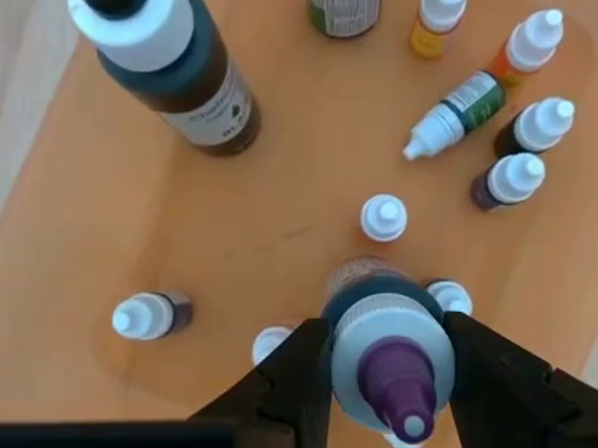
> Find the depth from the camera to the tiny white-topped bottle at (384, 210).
About 15.8 centimetres.
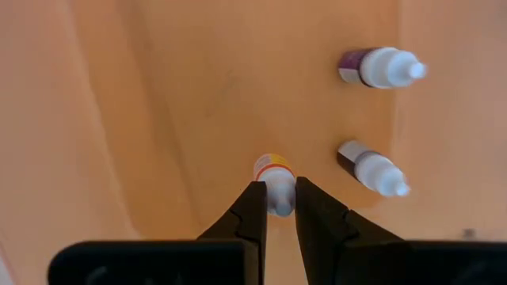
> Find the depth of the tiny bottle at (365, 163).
About 13.2 centimetres.
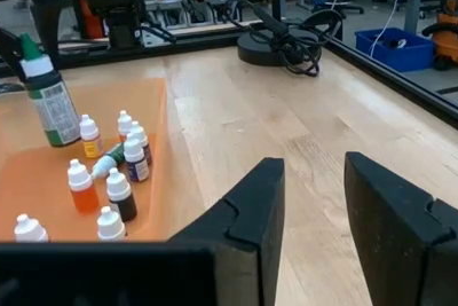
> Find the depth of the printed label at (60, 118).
About 37.3 centimetres.
